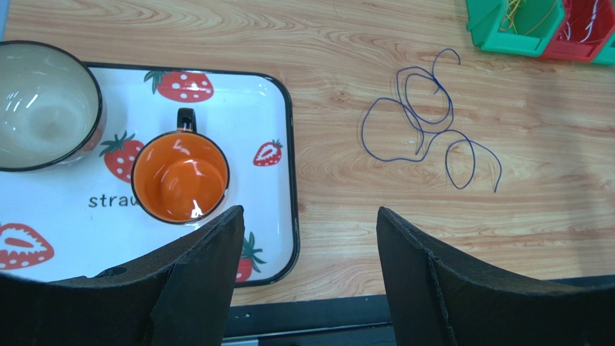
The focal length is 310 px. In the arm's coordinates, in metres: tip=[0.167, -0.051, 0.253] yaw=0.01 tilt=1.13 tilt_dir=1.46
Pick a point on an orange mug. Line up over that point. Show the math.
Orange mug: at (180, 176)
Where the gripper would land: (262, 237)
Error right in the picture ≈ -0.099 m
Error up in the picture ≈ 0.068 m
Picture right, in the arm's axes = (cos(yaw), sin(yaw)) = (cos(0.01), sin(0.01)) = (1.000, 0.010)
Picture up, in the arm's axes = (-sin(yaw), cos(yaw)) = (-0.010, 1.000)
Move = error right × picture right + error up × picture up = -0.099 × (1.000, 0.010) + 0.068 × (-0.010, 1.000) = (-0.100, 0.067) m
Goal = tip + move = (0.167, -0.051) + (-0.100, 0.067) = (0.067, 0.016) m
Length of the move = √((-0.100)² + 0.067²) = 0.120 m
Lined up before moving (within 0.02 m)? 0.120 ≥ 0.02, so no
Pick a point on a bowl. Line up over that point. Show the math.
Bowl: at (43, 116)
Where the gripper would land: (262, 237)
Error right in the picture ≈ -0.245 m
Error up in the picture ≈ 0.123 m
Picture right, in the arm's axes = (cos(yaw), sin(yaw)) = (cos(0.01), sin(0.01)) = (1.000, 0.010)
Picture up, in the arm's axes = (-sin(yaw), cos(yaw)) = (-0.010, 1.000)
Move = error right × picture right + error up × picture up = -0.245 × (1.000, 0.010) + 0.123 × (-0.010, 1.000) = (-0.246, 0.121) m
Goal = tip + move = (0.167, -0.051) + (-0.246, 0.121) = (-0.079, 0.070) m
Length of the move = √((-0.246)² + 0.121²) = 0.274 m
Lined up before moving (within 0.02 m)? 0.274 ≥ 0.02, so no
